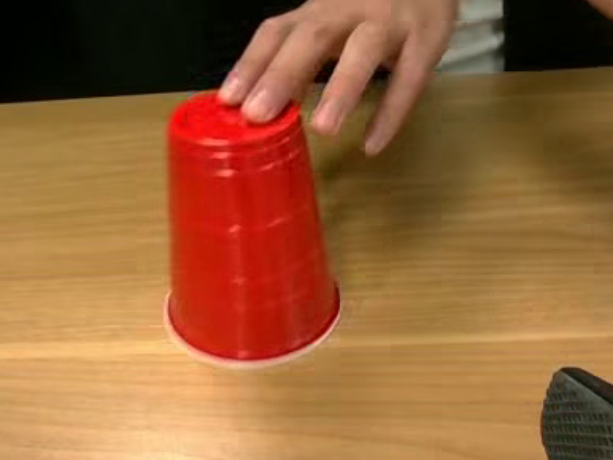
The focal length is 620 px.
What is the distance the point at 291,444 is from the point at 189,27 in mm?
543

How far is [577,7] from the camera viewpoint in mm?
625

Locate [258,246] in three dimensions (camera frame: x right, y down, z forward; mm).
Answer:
(-22, 7, 273)

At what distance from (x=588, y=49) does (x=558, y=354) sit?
445mm

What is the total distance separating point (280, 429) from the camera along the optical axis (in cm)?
27.6

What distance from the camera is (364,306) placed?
340 mm

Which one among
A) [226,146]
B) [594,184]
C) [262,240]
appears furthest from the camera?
[594,184]

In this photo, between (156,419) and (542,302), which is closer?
(156,419)

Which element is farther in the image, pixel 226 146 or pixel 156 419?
pixel 156 419

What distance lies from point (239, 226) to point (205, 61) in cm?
49.2

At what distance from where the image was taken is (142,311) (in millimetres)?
341

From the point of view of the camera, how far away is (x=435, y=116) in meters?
0.534

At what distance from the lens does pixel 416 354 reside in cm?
31.1

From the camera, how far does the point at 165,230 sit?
1.327 feet

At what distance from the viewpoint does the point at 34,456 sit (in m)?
0.265

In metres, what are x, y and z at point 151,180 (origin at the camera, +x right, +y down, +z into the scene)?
(-0.118, -0.038, 0.462)

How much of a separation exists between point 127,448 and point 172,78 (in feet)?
1.759

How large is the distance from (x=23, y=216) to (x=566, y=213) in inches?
14.37

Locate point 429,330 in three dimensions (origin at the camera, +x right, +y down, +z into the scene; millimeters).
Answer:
(61, 51, 325)

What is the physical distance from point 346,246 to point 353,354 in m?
0.090

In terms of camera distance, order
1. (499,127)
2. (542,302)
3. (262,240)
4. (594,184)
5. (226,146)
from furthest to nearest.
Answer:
(499,127) → (594,184) → (542,302) → (262,240) → (226,146)

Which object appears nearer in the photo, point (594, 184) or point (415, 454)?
point (415, 454)

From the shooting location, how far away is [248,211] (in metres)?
0.264
